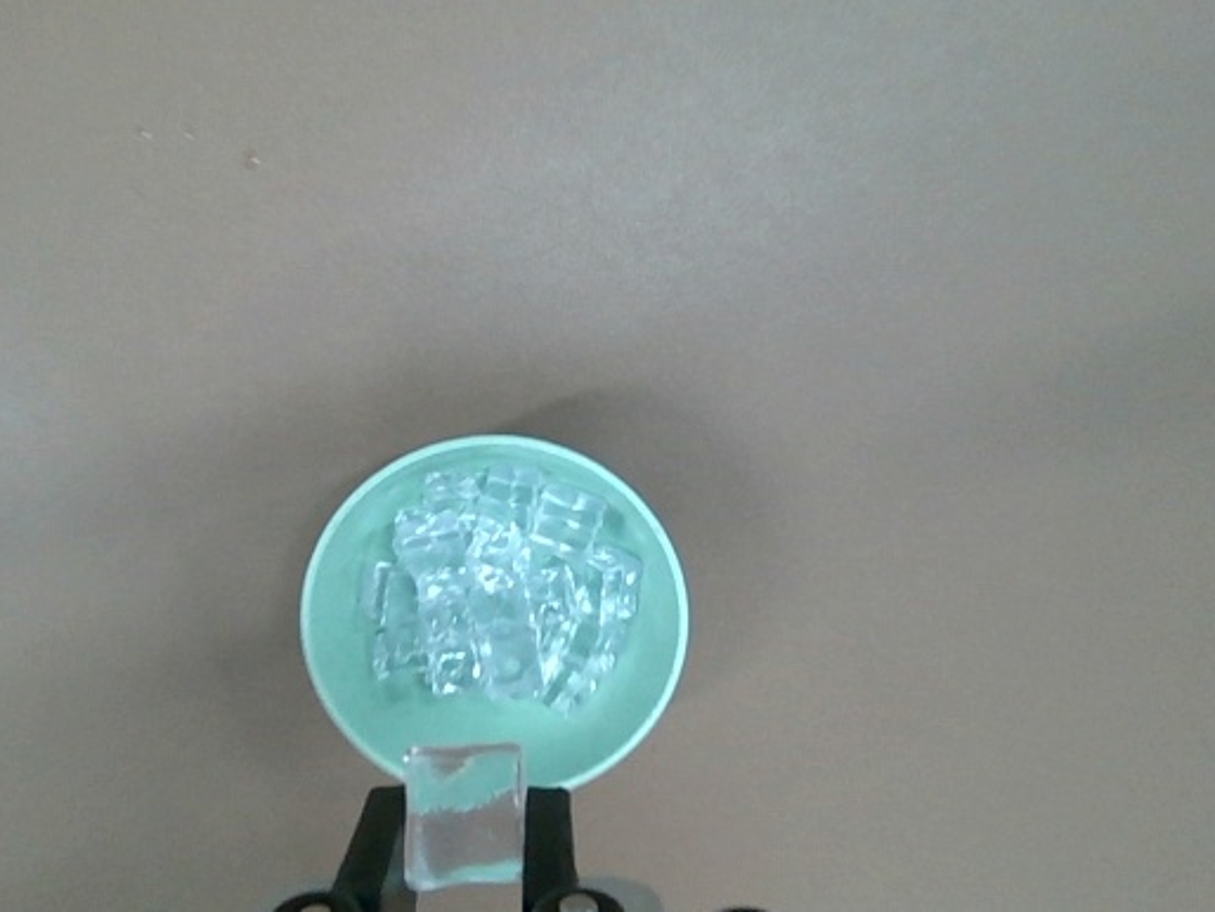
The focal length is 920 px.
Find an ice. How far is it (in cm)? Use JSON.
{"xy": [466, 795], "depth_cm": 15.9}
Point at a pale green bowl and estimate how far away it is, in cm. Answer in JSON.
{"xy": [393, 714], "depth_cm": 35.2}
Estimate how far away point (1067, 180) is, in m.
0.338
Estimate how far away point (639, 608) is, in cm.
34.2
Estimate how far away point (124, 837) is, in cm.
40.0
